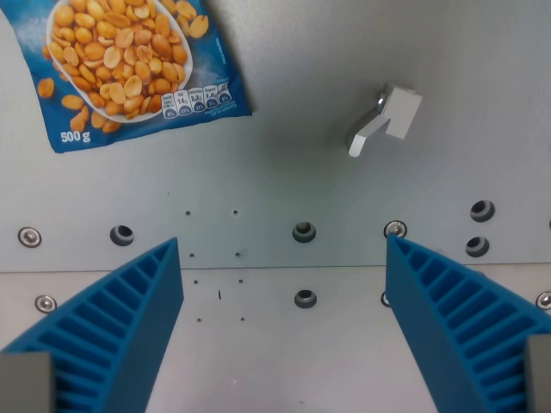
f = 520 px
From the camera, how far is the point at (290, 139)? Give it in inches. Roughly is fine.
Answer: 15 inches
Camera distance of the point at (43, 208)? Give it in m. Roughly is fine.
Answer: 0.39 metres
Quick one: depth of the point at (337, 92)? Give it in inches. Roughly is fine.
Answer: 14 inches
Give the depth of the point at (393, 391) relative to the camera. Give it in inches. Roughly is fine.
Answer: 19 inches
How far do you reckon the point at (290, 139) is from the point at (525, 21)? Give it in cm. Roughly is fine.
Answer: 17 centimetres
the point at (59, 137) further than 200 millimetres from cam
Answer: yes
